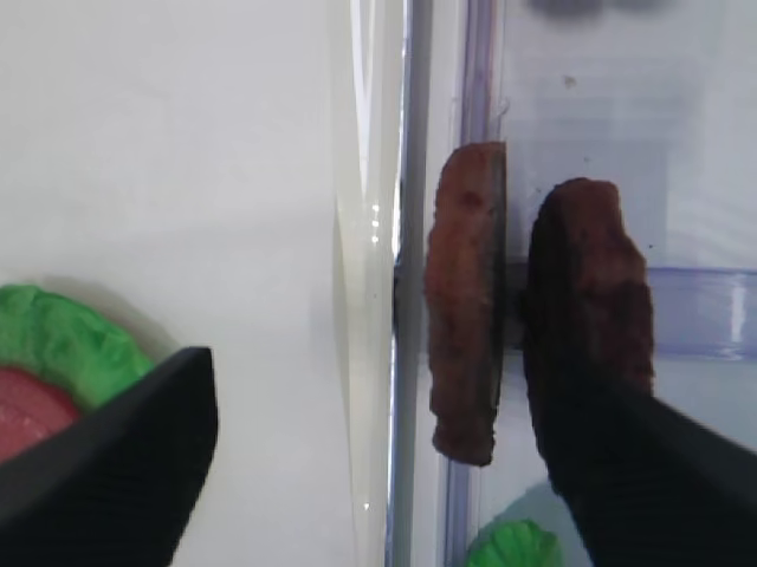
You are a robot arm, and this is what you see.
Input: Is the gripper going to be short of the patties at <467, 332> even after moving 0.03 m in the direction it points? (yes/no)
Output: no
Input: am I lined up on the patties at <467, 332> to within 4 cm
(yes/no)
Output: yes
